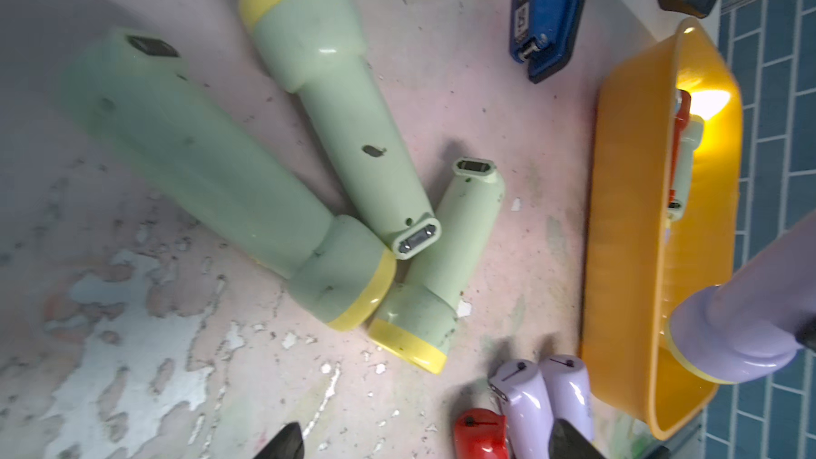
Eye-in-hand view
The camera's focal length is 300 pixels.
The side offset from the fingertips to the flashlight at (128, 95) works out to 8.9 centimetres to the left.
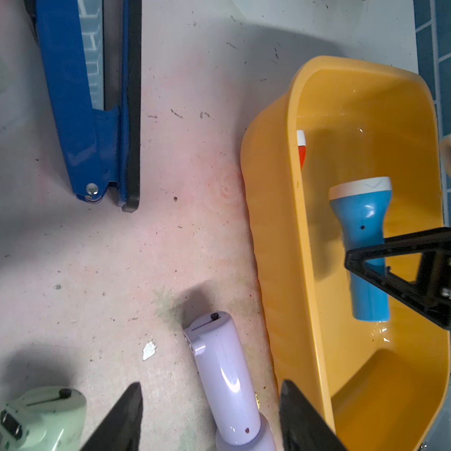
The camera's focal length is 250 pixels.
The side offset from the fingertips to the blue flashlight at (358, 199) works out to 12.5 centimetres to the right.
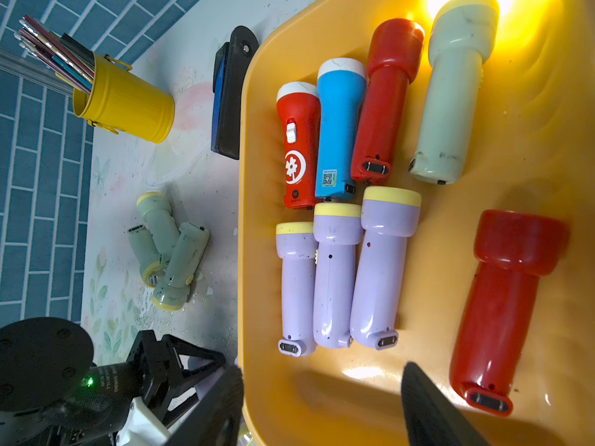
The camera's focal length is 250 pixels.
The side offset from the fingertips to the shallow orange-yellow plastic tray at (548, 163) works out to 16.3 centimetres to the right.
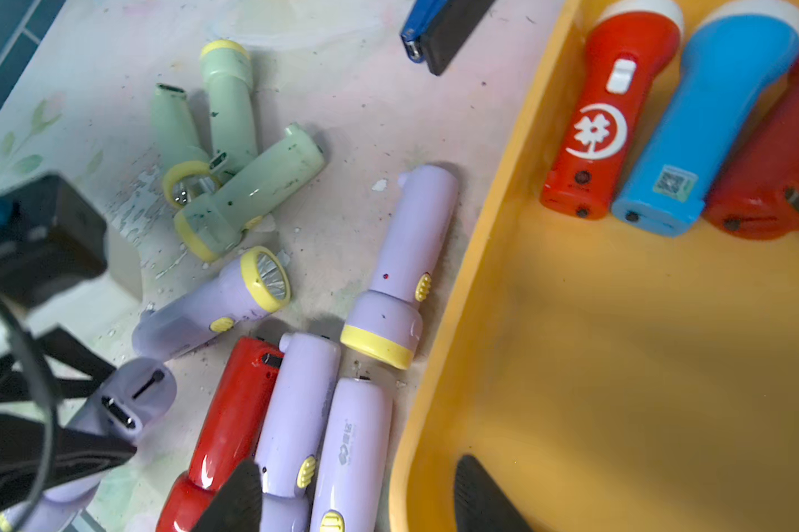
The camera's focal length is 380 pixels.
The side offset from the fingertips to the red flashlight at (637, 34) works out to 16.4 centimetres to the right.
